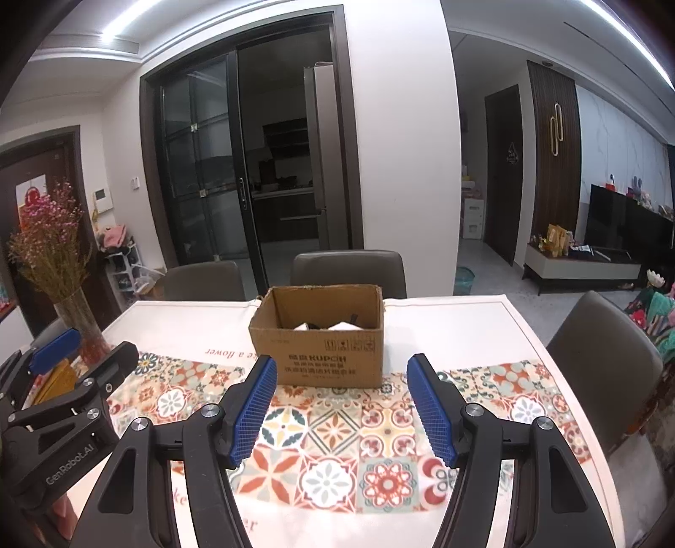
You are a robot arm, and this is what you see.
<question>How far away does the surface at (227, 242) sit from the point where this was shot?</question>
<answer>1.8m</answer>
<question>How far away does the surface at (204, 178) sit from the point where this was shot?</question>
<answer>1.5m</answer>
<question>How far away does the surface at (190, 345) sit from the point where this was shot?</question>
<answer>0.6m</answer>
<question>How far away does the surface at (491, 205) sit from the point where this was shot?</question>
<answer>2.9m</answer>
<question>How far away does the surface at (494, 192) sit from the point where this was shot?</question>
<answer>2.8m</answer>
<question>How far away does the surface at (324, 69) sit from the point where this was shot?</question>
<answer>1.2m</answer>
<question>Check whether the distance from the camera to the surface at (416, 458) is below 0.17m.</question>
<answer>no</answer>
